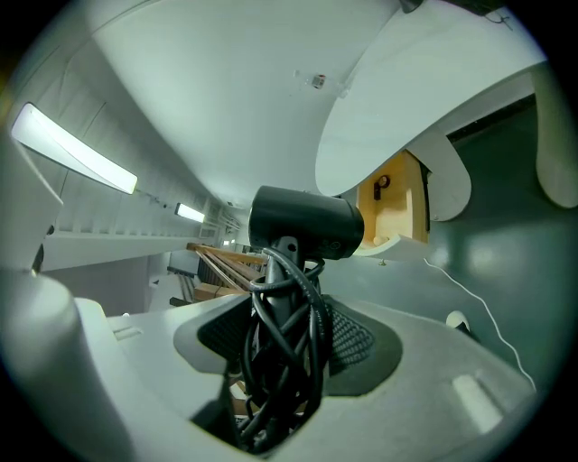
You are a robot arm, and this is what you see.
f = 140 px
The range from the camera to the dryer at (303, 222) is 0.12 m.
Of the point at (178, 233) and the point at (401, 251), the camera is closer to the point at (401, 251).
Measured from the camera, the farther of the point at (243, 259) and the point at (303, 284) is the point at (243, 259).
When the point at (373, 224) and the point at (227, 226) are compared by distance to the camera, the closer is the point at (373, 224).
Taking depth into account, the dryer at (303, 222) and the point at (178, 233) are 3.31 m apart.
The point at (167, 222) is at a depth of 2.02 m.
Taking depth into account, the point at (373, 224) and the point at (243, 259) are 2.84 m apart.
